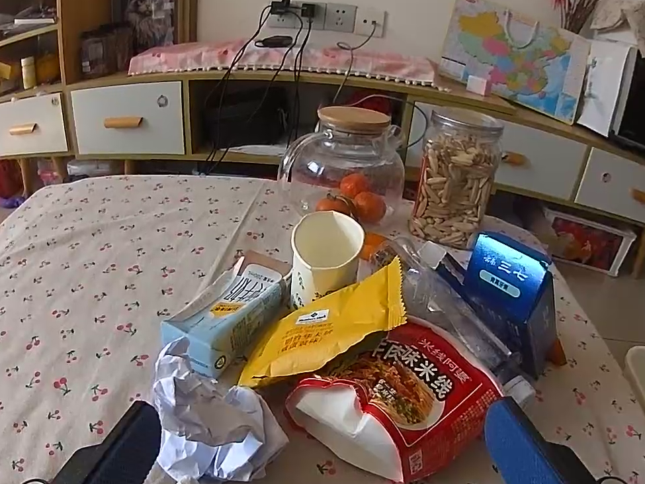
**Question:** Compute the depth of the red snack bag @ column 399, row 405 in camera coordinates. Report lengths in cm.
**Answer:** Roughly 21.1 cm

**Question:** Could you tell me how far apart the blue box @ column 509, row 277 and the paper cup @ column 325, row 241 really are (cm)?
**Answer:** Roughly 13.6 cm

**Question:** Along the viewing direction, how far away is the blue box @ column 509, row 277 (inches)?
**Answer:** Roughly 9.3 in

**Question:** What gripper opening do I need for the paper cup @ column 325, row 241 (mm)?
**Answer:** Roughly 45 mm

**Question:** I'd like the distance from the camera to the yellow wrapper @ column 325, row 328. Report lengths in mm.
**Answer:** Roughly 257 mm

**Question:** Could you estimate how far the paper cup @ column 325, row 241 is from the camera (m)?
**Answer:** Roughly 0.304 m

